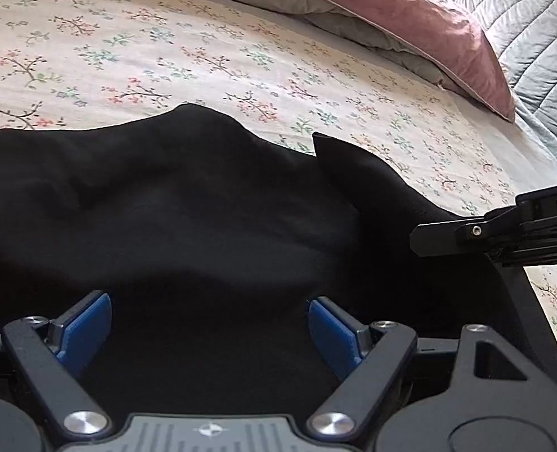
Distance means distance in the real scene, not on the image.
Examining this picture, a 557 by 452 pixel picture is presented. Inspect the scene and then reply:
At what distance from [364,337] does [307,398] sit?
112 millimetres

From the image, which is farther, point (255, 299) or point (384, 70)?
point (384, 70)

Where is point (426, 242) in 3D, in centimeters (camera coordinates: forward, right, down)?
(21.9, 8.1, 1.0)

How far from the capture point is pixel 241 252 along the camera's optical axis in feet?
0.781

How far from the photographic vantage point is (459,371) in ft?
0.256

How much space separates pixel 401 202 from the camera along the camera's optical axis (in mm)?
260

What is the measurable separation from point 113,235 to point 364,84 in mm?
554

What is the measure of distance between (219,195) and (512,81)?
141.0 cm

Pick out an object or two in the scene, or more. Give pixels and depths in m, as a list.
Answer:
- floral bedsheet [43, 45]: 0.324 m
- black pants [66, 214]: 0.193 m

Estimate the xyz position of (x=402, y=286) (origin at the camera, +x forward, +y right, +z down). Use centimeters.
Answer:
(26.1, 8.1, 4.0)

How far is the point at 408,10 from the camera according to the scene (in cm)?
78.3

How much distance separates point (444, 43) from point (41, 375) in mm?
999

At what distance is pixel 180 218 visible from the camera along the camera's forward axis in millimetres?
231

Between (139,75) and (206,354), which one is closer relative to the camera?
(206,354)

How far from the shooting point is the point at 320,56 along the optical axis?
0.648 meters

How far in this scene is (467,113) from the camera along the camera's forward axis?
2.767 feet

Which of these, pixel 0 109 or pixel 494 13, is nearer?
pixel 0 109

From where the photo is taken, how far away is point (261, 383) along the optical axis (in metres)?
0.196
